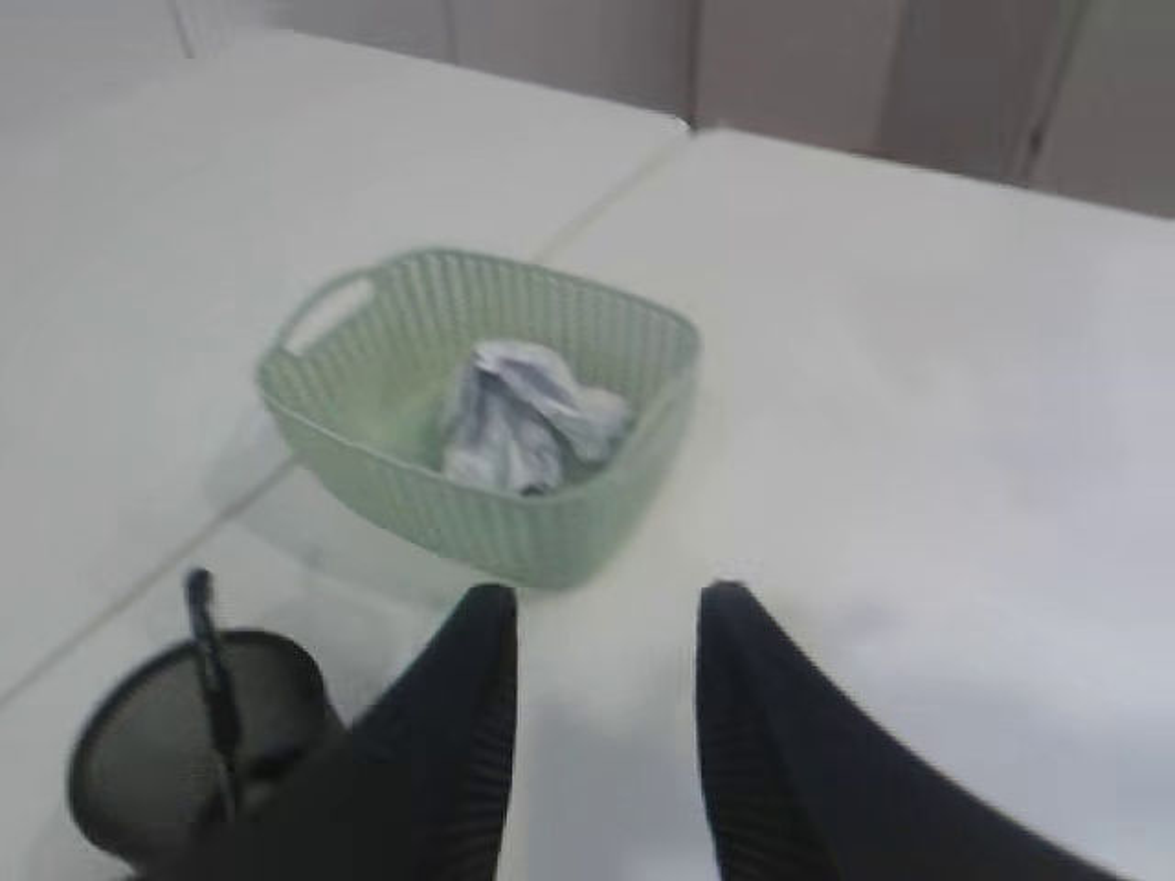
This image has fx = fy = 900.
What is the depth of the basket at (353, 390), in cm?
50.6
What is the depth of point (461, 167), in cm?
79.1
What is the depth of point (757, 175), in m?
0.743
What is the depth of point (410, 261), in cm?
53.2
